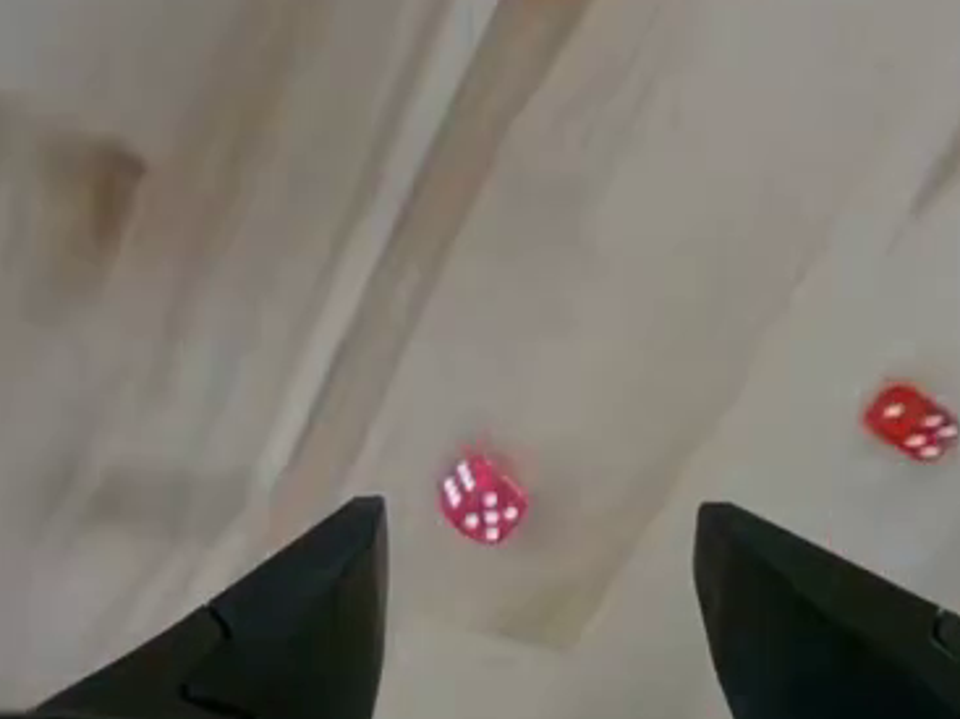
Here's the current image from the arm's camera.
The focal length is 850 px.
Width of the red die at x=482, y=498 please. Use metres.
0.02 metres
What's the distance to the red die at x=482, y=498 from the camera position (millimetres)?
190 millimetres
